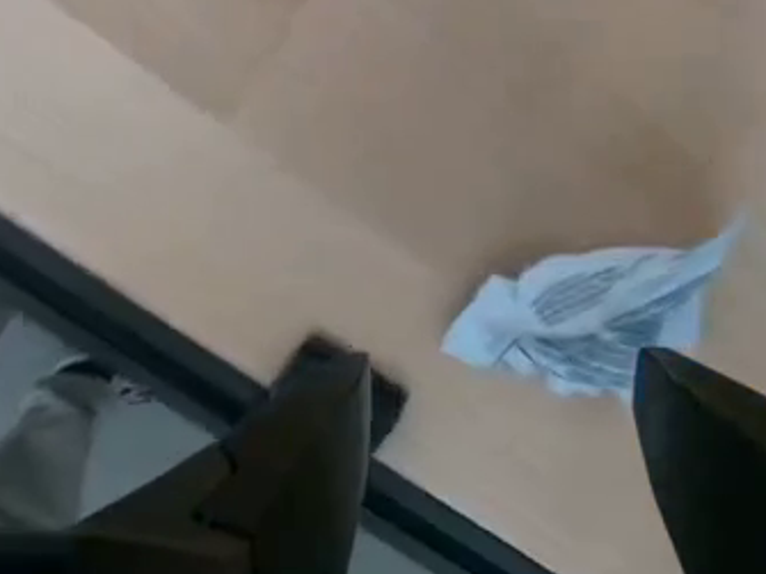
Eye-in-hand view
Input: Which side would I find the crumpled packet near 593,319 on relative to my fingers, left or right?
Output: Pretty sure it's right.
Input: Need depth of the crumpled packet near 593,319 from the camera.
Output: 130 millimeters from the camera.
